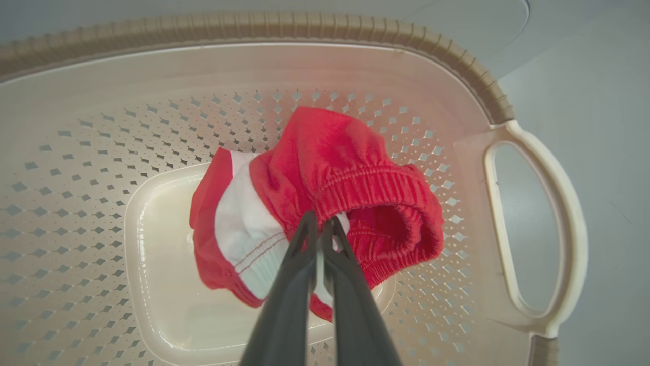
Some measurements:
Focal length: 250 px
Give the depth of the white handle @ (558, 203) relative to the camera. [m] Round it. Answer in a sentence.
From where the picture was taken, the white handle @ (558, 203) is about 0.09m away.
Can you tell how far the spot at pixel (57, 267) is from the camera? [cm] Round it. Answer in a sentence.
From the lens, the spot at pixel (57, 267) is about 16cm away.
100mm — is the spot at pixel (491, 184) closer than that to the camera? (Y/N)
N.
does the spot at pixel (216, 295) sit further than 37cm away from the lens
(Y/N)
N.
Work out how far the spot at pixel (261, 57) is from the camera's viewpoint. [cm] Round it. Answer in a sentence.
The spot at pixel (261, 57) has a depth from the camera of 12cm.
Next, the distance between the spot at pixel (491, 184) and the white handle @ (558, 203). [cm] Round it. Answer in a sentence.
Between the spot at pixel (491, 184) and the white handle @ (558, 203), the distance is 3cm.
